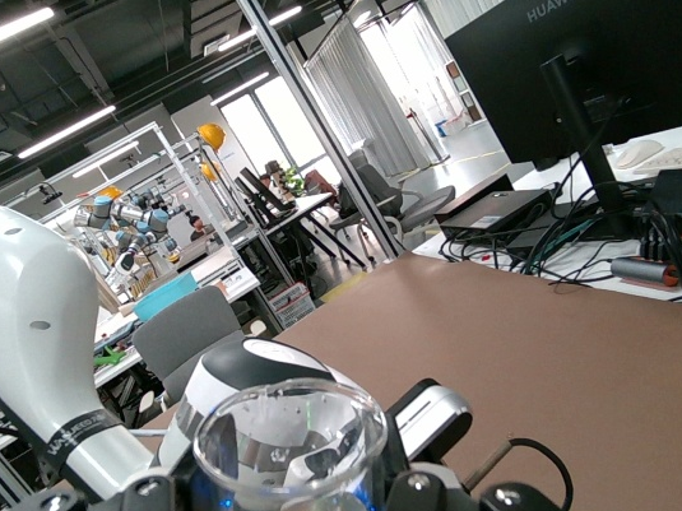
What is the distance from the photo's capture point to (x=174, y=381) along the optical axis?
2.041 meters

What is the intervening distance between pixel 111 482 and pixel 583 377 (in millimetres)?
516

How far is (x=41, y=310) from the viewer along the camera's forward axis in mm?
376

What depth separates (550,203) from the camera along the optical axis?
1.111 meters

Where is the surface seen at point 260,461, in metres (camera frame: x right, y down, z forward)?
(-0.025, 0.064, 0.151)

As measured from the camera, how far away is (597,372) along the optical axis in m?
0.586

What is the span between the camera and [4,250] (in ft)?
1.256

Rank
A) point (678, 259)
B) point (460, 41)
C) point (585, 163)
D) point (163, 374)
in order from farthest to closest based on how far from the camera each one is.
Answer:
1. point (163, 374)
2. point (460, 41)
3. point (585, 163)
4. point (678, 259)

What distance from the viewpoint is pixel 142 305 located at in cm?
258.3

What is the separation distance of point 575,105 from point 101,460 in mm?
838

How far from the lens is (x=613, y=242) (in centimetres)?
85.3

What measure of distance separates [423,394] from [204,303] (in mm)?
2007

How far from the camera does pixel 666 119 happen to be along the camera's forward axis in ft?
2.620

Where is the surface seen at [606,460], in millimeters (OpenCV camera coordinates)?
(255, 197, 473)

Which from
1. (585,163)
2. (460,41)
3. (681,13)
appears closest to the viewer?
(681,13)

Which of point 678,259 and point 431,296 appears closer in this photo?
point 678,259

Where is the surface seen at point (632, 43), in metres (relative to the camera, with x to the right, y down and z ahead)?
(0.452, -0.328, 0.764)

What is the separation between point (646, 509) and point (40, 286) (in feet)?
1.729

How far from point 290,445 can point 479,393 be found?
56.9 centimetres

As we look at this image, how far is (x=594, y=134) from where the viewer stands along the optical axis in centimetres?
83.0

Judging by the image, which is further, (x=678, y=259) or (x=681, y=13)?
(x=681, y=13)

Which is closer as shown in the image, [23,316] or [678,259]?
[23,316]

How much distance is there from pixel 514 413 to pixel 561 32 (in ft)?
2.084
